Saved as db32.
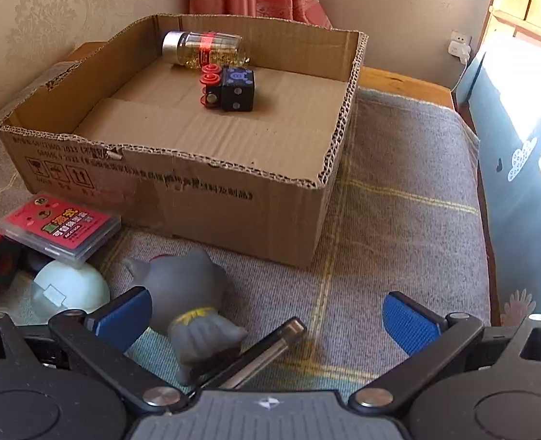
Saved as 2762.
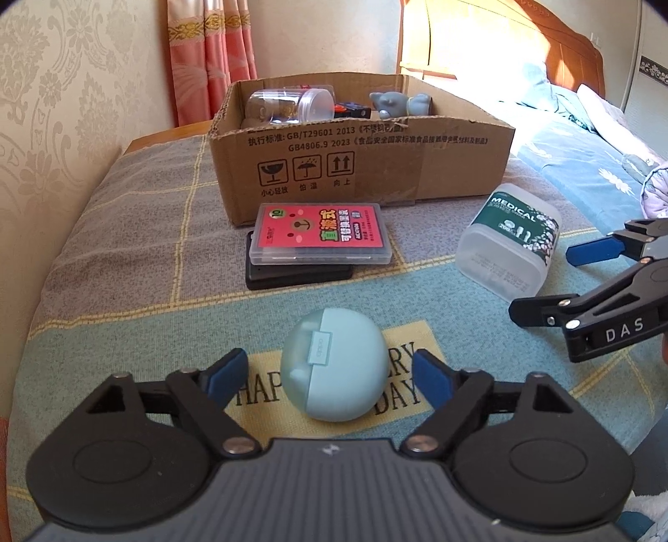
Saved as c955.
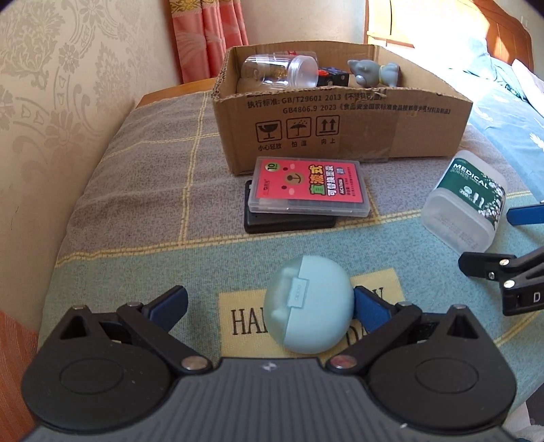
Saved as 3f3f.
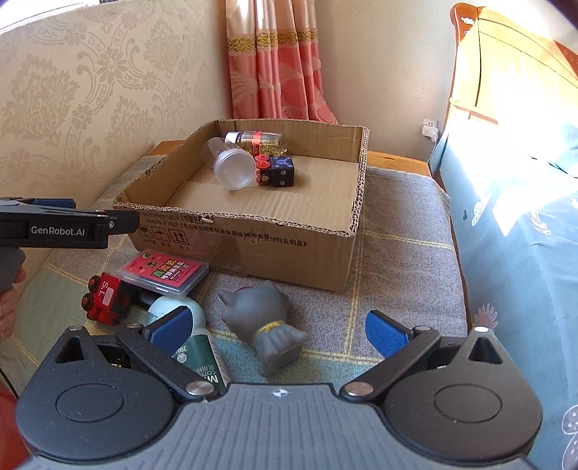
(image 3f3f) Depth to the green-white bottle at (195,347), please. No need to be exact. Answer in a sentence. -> The depth at the green-white bottle at (195,347) is 7 in.
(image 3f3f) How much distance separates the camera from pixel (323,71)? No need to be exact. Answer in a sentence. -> Seen from the camera, pixel (323,71) lies at a depth of 45 in.
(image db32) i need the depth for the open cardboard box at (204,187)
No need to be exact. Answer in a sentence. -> The range from the camera to the open cardboard box at (204,187) is 8 in.
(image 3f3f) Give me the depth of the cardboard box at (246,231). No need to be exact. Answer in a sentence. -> The cardboard box at (246,231) sits 9 in from the camera.
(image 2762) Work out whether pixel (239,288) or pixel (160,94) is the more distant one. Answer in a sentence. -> Comparing how far pixel (239,288) and pixel (160,94) are from the camera, the farther is pixel (160,94).
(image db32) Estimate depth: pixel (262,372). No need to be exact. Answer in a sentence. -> The distance from the camera to pixel (262,372) comes out to 8 in.
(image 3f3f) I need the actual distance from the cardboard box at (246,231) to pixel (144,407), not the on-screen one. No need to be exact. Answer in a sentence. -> The direct distance between the cardboard box at (246,231) and pixel (144,407) works out to 7 in.
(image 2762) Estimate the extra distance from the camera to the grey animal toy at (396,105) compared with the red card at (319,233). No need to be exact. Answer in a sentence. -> The range offset of the grey animal toy at (396,105) beyond the red card at (319,233) is 5 in.
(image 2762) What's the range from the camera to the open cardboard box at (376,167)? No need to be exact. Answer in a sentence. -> The distance from the camera to the open cardboard box at (376,167) comes out to 9 in.
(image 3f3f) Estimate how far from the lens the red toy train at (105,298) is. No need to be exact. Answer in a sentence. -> Seen from the camera, the red toy train at (105,298) lies at a depth of 9 in.
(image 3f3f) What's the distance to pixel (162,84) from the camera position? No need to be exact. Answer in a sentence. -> The depth of pixel (162,84) is 20 in.
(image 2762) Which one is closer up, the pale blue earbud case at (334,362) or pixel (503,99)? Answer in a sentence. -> The nearer to the camera, of the pale blue earbud case at (334,362) and pixel (503,99), is the pale blue earbud case at (334,362).
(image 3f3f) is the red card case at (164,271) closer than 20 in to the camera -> yes
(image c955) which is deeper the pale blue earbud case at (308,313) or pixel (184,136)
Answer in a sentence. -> Between pixel (184,136) and the pale blue earbud case at (308,313), the one that lies farther from the camera is pixel (184,136).
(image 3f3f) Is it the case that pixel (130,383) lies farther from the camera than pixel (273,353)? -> no
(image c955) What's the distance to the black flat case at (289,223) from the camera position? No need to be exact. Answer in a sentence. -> The black flat case at (289,223) appears at a camera distance of 7 in.
